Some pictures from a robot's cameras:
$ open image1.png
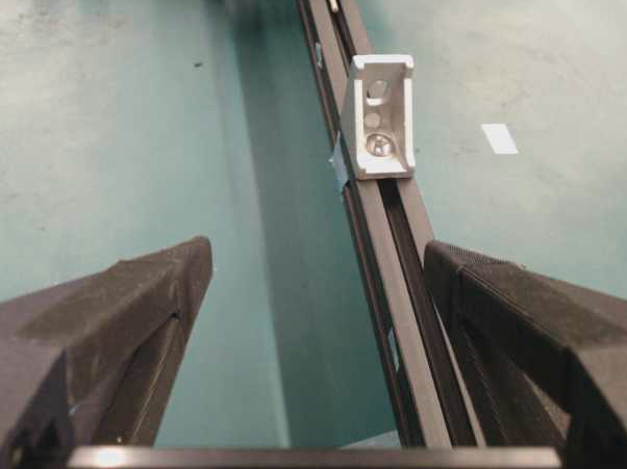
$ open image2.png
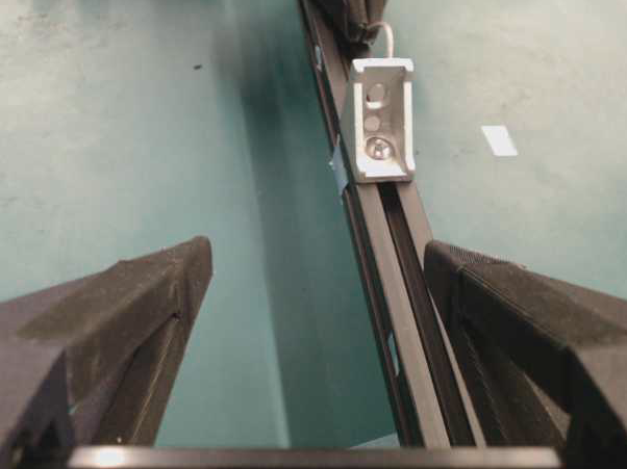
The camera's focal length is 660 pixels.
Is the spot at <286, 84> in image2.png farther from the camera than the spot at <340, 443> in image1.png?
yep
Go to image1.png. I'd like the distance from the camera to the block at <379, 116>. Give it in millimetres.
216 millimetres
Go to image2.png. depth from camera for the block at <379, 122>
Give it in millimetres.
218 millimetres
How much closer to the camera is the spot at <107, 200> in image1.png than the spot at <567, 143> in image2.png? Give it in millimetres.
49 millimetres
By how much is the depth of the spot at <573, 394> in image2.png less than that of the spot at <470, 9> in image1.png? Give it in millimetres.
256 millimetres
